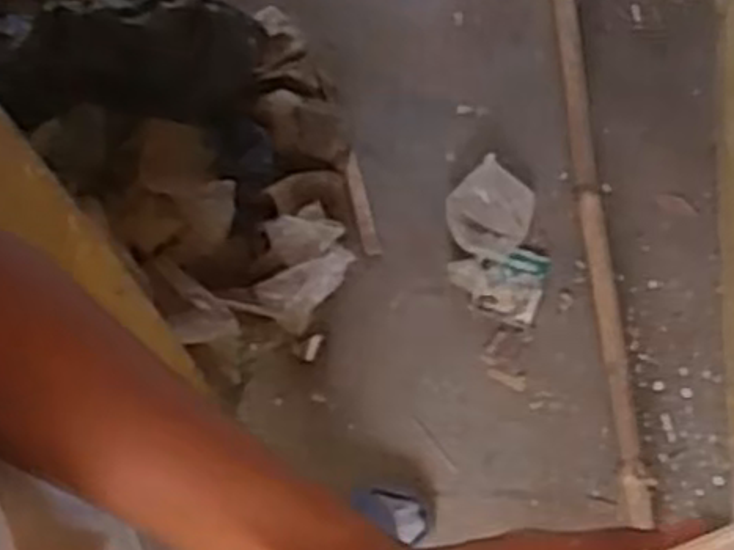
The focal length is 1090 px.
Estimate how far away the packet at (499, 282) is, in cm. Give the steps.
Endpoints: (447, 268), (550, 268)
Physical size: about 15.8 cm
Apparent size = 550 - 447 = 103 px
Distance = focal length * physical size / apparent size = 1090 * 15.8 / 103 = 167.2 cm
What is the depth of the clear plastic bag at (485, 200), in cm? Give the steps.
Endpoints: (521, 180), (459, 247)
Physical size: about 14.2 cm
Apparent size = sqrt((521 - 459)^2 + (247 - 180)^2) = 91 px
Distance = focal length * physical size / apparent size = 1090 * 14.2 / 91 = 170.1 cm
